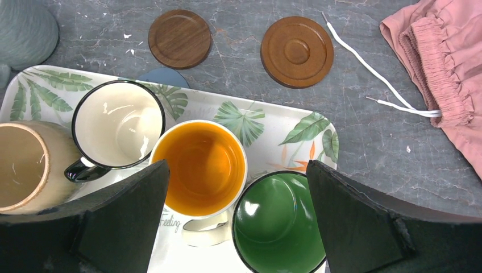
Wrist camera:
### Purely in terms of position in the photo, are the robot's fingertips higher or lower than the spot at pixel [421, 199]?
higher

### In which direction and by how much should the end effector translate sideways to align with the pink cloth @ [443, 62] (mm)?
292 millimeters to the right

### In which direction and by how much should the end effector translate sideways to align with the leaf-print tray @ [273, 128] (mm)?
49 millimeters to the right

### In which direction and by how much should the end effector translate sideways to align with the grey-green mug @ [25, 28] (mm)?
256 millimeters to the left

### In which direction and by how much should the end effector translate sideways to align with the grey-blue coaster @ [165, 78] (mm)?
105 millimeters to the left

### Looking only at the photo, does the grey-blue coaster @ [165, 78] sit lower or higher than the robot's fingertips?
higher

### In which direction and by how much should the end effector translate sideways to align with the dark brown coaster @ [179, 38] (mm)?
85 millimeters to the left

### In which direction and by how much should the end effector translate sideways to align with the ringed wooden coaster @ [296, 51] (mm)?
87 millimeters to the right

